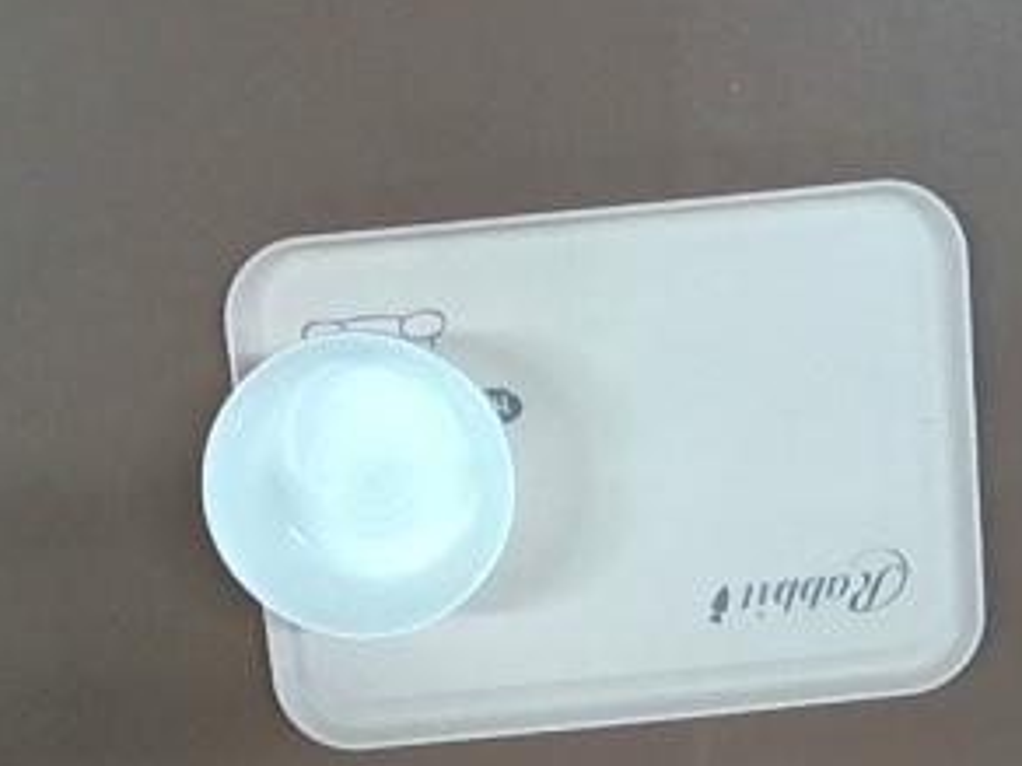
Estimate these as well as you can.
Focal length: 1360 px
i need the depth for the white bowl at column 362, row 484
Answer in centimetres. Close to 55.9 cm.
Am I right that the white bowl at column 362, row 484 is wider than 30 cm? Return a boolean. False
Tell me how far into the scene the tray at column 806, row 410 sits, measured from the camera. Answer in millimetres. Roughly 573 mm from the viewpoint.
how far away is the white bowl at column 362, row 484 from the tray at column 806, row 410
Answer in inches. Somewhere around 7.4 in.
